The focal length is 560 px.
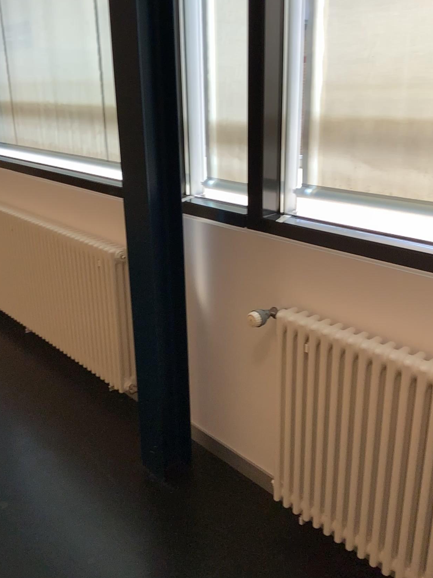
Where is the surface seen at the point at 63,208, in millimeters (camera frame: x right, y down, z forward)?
(-884, -466, 3223)

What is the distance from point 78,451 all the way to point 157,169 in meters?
1.35

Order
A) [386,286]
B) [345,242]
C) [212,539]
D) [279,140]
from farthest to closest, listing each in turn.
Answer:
[212,539]
[279,140]
[345,242]
[386,286]

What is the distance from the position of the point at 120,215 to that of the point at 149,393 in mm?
898

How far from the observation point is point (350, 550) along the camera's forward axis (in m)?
1.91

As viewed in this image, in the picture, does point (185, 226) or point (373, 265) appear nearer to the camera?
point (373, 265)

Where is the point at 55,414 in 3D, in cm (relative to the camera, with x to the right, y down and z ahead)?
(-81, 63, 284)

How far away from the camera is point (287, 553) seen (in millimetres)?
1980

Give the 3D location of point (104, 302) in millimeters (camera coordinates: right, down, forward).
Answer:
(-569, 67, 2863)

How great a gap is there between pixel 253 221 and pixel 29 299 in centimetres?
218

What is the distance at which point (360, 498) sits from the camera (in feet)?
5.87

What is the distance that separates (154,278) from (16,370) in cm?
158

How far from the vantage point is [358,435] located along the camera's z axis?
5.71 feet

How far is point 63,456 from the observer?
2525 mm

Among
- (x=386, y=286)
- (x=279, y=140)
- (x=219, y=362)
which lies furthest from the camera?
(x=219, y=362)

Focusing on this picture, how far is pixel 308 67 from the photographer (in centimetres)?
181

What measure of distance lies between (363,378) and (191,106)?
1083 mm

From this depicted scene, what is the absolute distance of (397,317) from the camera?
1639mm

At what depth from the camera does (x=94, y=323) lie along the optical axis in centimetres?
302

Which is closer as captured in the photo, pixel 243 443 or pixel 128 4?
pixel 128 4

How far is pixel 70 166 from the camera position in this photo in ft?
10.4

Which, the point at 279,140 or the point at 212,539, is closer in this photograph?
the point at 279,140

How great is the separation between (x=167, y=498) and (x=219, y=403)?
45 centimetres
